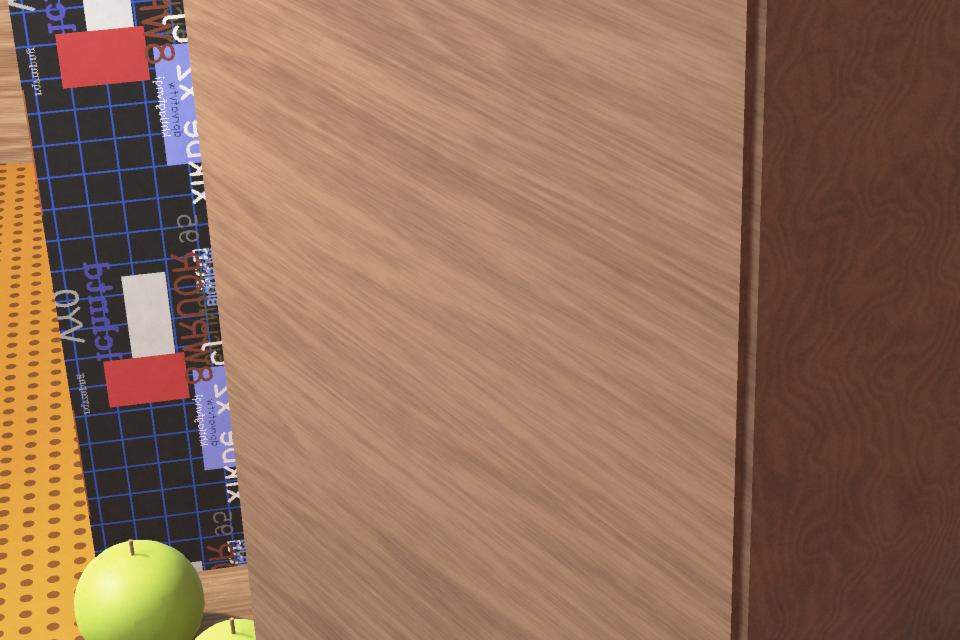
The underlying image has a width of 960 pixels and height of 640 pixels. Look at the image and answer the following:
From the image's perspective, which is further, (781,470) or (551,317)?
(551,317)

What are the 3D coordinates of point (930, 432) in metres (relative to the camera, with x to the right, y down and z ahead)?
(0.163, 0.041, 0.736)

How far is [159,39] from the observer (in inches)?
55.42

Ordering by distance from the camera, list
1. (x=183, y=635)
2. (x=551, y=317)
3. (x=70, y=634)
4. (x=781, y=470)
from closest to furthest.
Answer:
1. (x=781, y=470)
2. (x=551, y=317)
3. (x=183, y=635)
4. (x=70, y=634)

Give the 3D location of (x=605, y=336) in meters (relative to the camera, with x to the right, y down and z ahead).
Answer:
(0.045, 0.006, 0.727)

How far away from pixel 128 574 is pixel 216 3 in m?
0.425

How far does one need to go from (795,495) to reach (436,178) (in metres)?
0.193

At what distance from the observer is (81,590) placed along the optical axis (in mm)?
1212

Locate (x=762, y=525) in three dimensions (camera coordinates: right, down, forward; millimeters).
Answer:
(97, 71, 699)

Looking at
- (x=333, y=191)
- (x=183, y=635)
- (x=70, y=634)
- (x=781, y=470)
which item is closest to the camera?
(x=781, y=470)

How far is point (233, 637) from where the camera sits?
115.9 cm

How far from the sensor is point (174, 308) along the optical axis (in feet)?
4.943

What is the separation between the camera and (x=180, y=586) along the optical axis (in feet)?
3.965

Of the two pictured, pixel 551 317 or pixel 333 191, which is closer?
pixel 551 317

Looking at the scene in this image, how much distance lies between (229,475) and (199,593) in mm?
362

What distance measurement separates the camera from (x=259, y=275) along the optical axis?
957mm

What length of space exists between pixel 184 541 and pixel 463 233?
87.2 centimetres

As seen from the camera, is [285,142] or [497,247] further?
[285,142]

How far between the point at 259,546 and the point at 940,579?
0.409m

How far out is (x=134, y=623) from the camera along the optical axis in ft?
3.916

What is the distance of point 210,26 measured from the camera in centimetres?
91.8

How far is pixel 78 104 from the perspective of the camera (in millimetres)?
1419

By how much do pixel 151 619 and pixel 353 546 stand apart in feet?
0.904
